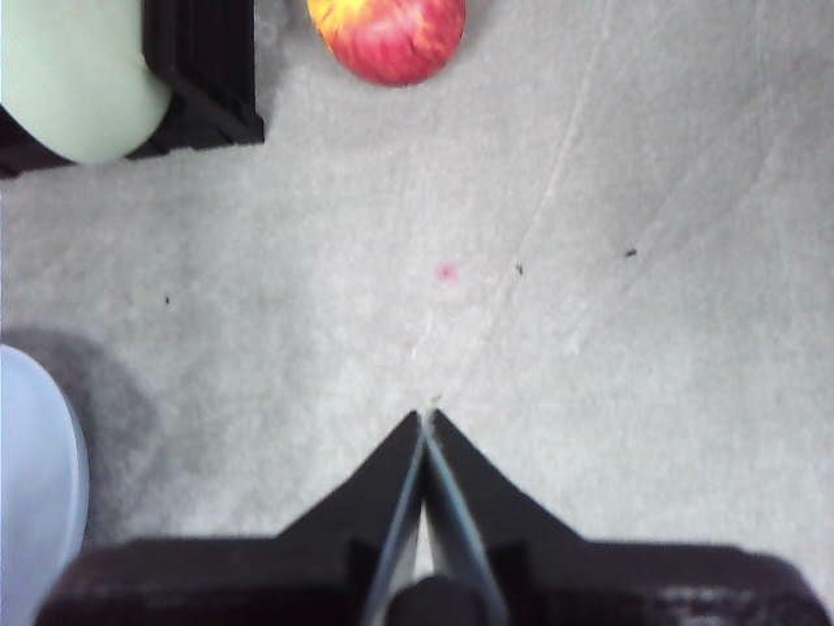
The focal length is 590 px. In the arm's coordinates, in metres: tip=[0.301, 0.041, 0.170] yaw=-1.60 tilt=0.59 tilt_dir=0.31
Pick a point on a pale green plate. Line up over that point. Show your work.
Pale green plate: pixel (72, 72)
Going straight down, the gripper lands at: (494, 422)
Gap right in the picture ≈ -0.139 m
Gap up in the picture ≈ 0.123 m
Picture right, in the arm's axes = (cos(yaw), sin(yaw)) = (cos(-1.60), sin(-1.60)) = (-0.029, -1.000)
Picture up, in the arm's axes = (-sin(yaw), cos(yaw)) = (1.000, -0.029)
Move = gap right × picture right + gap up × picture up = -0.139 × (-0.029, -1.000) + 0.123 × (1.000, -0.029) = (0.127, 0.135) m
Target = tip + move = (0.301, 0.041) + (0.127, 0.135) = (0.428, 0.176) m
Length of the move = √(0.127² + 0.135²) = 0.185 m
Already lined up (within 0.02 m)? 0.185 ≥ 0.02, so no
